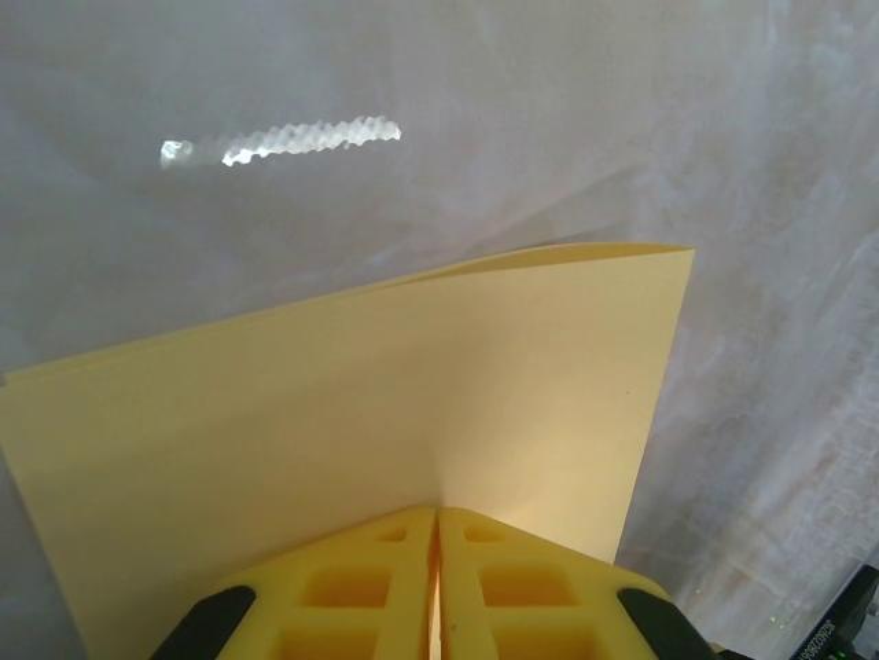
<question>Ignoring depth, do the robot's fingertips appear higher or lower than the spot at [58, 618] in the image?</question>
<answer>The robot's fingertips are higher in the image.</answer>
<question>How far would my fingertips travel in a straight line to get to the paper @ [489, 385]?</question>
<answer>2.8 cm in a straight line.</answer>
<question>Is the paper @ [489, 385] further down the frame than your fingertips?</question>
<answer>No.</answer>
